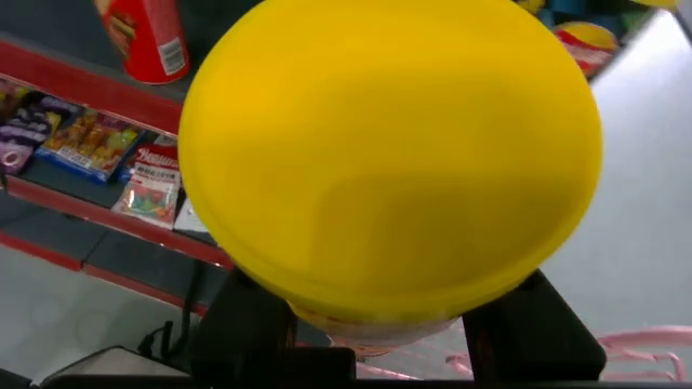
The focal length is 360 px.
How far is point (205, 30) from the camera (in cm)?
41.4
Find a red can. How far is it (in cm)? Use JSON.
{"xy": [143, 25], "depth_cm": 28.8}
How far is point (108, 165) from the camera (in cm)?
72.6
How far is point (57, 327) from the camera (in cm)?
102.6
